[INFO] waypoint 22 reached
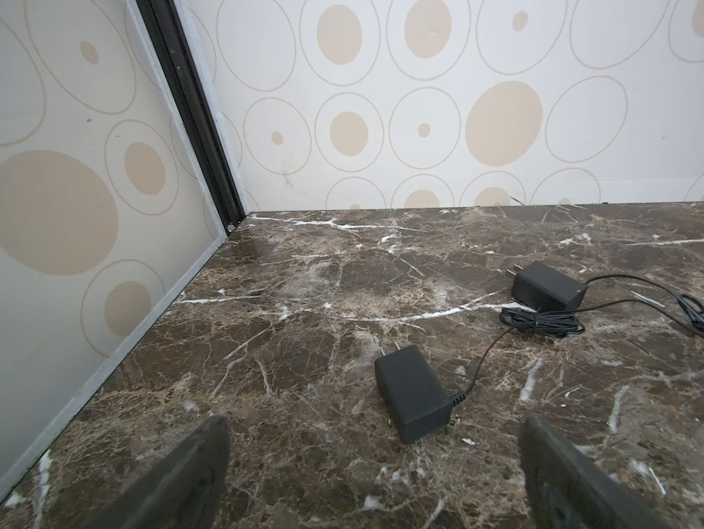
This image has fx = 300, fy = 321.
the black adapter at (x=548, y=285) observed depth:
24.8 centimeters
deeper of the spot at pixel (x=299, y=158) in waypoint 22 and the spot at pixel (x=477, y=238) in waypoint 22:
the spot at pixel (x=299, y=158) in waypoint 22
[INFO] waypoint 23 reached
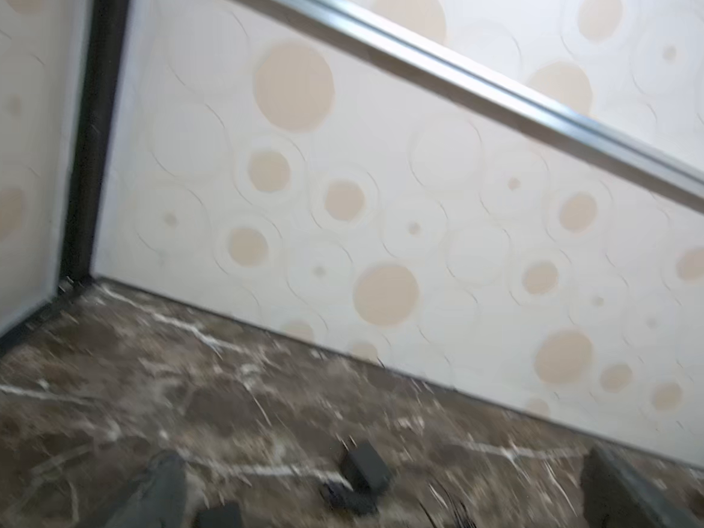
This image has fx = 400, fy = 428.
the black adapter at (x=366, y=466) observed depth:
43.9 centimeters
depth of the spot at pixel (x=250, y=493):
40.2 centimeters
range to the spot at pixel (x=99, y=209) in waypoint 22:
32.9 centimeters
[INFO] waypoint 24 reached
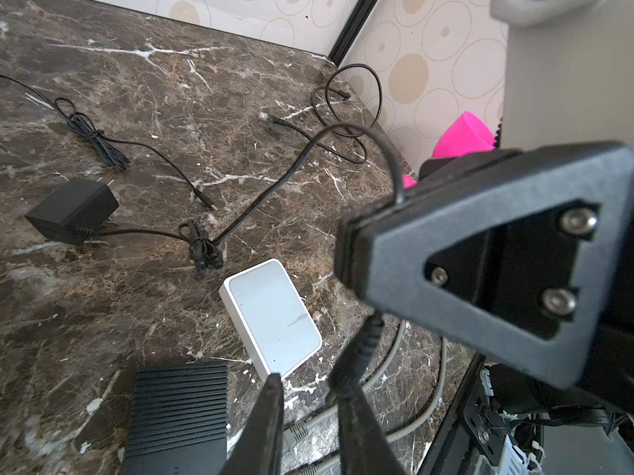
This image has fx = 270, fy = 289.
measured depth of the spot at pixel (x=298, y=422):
25.3 centimeters
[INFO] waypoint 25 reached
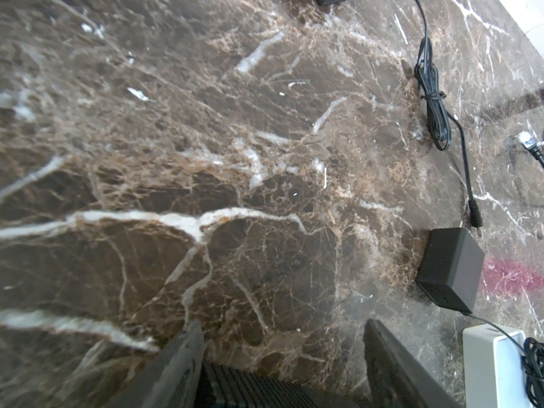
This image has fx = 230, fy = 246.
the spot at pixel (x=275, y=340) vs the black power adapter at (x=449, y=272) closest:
the spot at pixel (x=275, y=340)
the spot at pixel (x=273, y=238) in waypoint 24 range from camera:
34.0 centimeters
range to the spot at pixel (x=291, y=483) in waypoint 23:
42.5 centimeters
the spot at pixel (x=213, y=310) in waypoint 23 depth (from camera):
64.7 centimeters
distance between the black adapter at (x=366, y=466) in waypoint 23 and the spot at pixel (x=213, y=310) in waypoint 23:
33.6 centimeters
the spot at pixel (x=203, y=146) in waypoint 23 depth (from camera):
55.7 centimeters
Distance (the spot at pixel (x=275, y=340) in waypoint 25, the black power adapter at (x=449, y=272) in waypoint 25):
13.0 centimeters
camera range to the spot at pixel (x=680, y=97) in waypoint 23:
51.8 centimeters
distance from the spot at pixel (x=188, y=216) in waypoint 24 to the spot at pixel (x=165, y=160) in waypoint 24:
7.7 centimeters
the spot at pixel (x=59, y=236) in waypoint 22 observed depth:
29.2 centimeters
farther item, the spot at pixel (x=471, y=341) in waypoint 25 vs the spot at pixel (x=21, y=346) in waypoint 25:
the spot at pixel (x=471, y=341) in waypoint 25
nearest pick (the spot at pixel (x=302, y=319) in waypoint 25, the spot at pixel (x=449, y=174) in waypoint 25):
the spot at pixel (x=302, y=319) in waypoint 25
